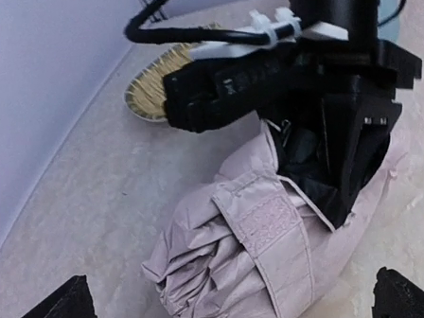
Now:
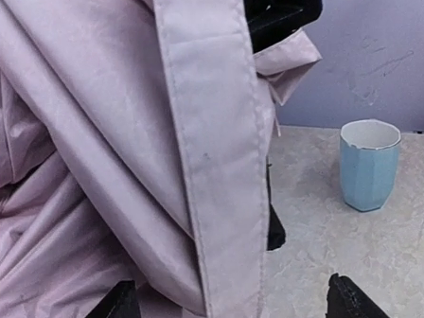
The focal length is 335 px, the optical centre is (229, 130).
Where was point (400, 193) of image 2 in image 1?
[412, 34]
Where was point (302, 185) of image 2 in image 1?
hidden
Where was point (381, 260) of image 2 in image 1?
[404, 109]
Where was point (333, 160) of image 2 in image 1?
hidden
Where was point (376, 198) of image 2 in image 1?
hidden
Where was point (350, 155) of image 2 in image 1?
out of view
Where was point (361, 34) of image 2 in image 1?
out of view
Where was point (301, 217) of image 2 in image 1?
hidden
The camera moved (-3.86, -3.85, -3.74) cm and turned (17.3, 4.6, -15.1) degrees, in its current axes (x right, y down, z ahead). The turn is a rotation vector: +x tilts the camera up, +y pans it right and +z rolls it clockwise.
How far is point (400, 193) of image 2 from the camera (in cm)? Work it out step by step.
In image 1: (412, 34)
Lens distortion: too large to triangulate
Depth ≈ 45.8 cm
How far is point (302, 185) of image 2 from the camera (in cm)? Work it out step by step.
In image 1: hidden, so can't triangulate
Depth ≈ 52.3 cm
